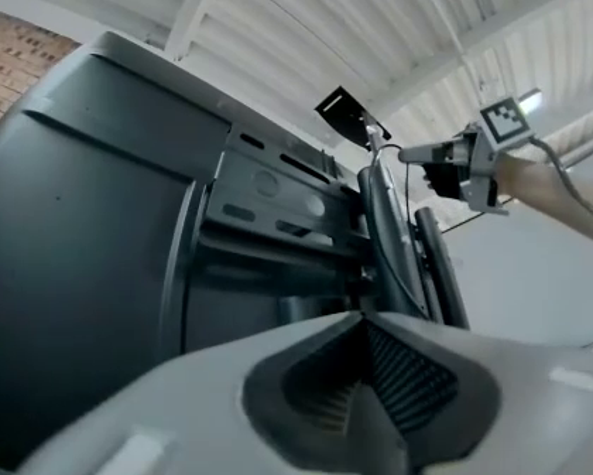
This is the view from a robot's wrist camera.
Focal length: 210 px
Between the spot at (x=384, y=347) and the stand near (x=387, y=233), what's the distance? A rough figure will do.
Approximately 188mm.
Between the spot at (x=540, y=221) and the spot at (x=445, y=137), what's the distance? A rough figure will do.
Approximately 1407mm.
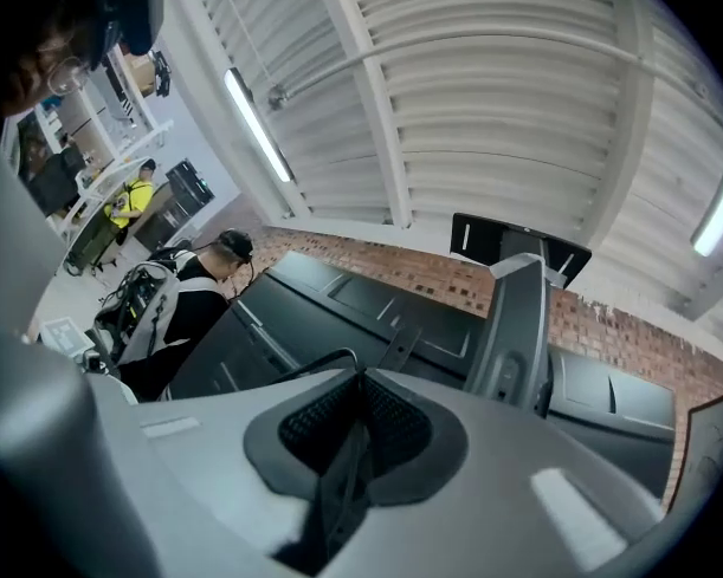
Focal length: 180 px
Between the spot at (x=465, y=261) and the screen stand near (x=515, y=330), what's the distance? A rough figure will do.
Approximately 1142mm.
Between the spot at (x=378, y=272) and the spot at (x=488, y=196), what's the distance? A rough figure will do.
Approximately 945mm.
